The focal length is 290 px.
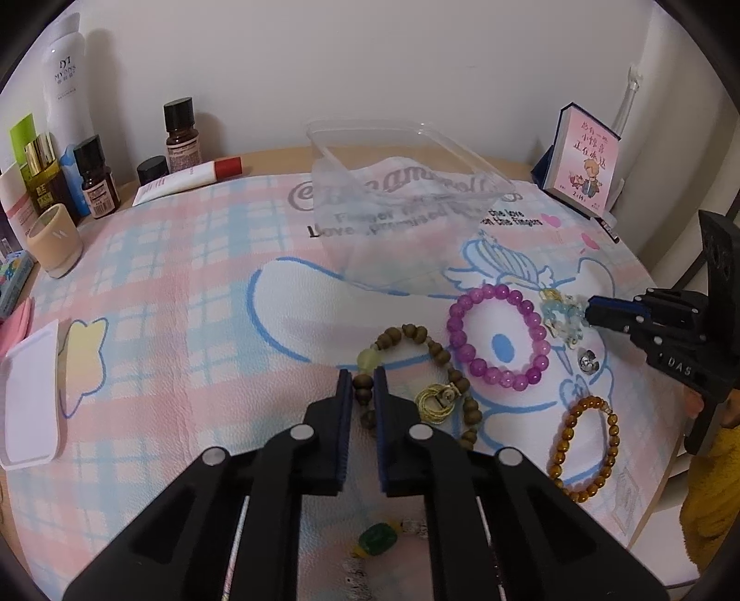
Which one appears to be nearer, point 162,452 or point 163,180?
point 162,452

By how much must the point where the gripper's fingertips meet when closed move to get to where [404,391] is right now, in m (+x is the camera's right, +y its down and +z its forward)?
(0.019, 0.005, 0.003)

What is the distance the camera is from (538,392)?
0.141m

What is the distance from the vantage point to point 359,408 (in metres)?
0.124

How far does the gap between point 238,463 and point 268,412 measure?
0.048 meters

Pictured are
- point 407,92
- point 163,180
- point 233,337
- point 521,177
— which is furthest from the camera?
point 521,177

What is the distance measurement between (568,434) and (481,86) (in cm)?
43.7

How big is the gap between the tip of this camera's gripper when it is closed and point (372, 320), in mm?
39

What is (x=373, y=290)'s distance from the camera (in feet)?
0.551

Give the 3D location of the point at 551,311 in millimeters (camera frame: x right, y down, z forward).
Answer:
(144, 1, 186)

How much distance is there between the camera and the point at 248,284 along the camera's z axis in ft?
0.508

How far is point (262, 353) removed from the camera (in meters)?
0.132

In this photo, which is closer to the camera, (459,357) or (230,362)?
(230,362)

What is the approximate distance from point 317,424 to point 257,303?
0.086m

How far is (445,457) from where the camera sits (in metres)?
0.067

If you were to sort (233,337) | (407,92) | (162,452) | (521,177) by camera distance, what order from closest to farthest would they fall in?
(162,452) → (233,337) → (407,92) → (521,177)

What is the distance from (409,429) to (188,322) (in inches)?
4.96

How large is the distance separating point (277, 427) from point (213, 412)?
0.101 ft

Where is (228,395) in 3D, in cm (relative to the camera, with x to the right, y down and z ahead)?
(-6.3, 3.9, 11.6)

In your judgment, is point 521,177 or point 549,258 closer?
point 549,258

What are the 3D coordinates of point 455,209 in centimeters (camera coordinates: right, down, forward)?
(4.3, -4.8, 12.4)

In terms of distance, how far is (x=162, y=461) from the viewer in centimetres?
9.0

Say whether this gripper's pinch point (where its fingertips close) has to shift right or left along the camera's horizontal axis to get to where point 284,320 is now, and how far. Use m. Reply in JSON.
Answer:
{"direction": "left", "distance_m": 0.042}

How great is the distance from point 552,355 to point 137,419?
0.782 ft

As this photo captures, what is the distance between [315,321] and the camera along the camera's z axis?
0.487 ft

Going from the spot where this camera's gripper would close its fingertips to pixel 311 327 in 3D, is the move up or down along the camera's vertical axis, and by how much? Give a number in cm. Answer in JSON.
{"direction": "up", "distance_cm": 2.6}

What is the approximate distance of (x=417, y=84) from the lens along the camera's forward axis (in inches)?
10.84
